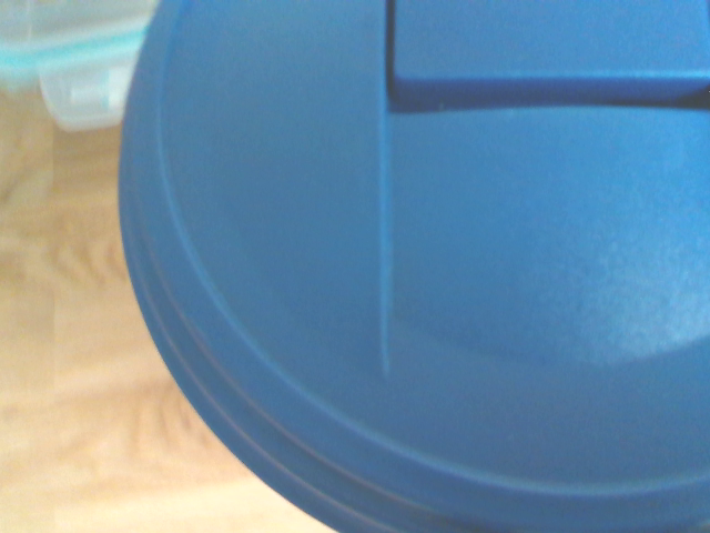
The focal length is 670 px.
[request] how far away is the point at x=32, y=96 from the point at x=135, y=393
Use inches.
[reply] roughly 6.6 inches
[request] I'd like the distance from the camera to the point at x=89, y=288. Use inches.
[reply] 12.2 inches from the camera.
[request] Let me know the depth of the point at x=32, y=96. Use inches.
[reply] I'd say 13.7 inches.
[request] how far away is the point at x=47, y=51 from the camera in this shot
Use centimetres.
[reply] I'd say 28.6 centimetres.
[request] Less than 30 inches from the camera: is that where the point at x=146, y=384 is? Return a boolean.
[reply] true
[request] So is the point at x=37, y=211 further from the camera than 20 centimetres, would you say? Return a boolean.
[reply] true
